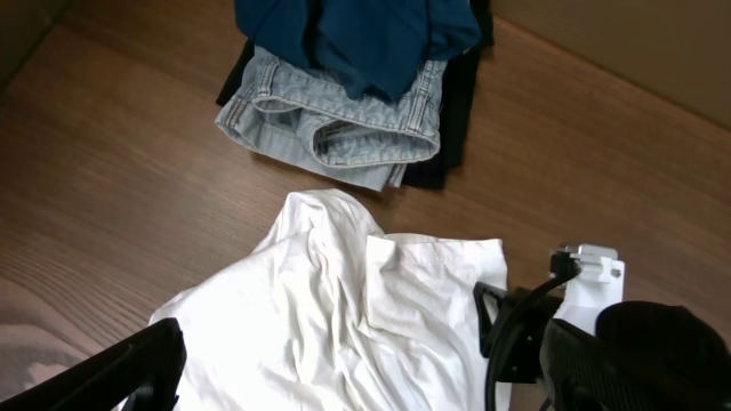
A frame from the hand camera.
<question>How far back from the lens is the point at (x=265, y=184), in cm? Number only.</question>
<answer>42.3</answer>
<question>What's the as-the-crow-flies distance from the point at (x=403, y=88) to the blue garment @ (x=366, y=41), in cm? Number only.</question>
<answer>5.7</answer>
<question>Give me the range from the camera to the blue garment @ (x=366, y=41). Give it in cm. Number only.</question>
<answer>34.7</answer>
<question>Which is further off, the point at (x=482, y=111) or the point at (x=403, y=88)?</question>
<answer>point at (x=482, y=111)</answer>
